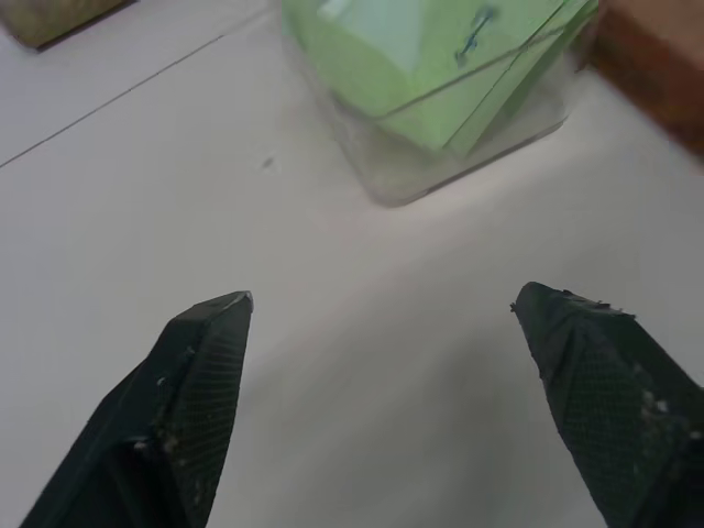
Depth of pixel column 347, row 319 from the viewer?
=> 16.5cm
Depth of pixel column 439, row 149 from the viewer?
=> 17.7cm
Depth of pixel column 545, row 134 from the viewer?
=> 18.7cm
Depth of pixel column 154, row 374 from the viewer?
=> 6.5cm
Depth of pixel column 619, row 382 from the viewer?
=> 6.5cm
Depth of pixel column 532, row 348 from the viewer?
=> 9.6cm
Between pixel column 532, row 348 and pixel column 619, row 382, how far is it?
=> 3.1cm
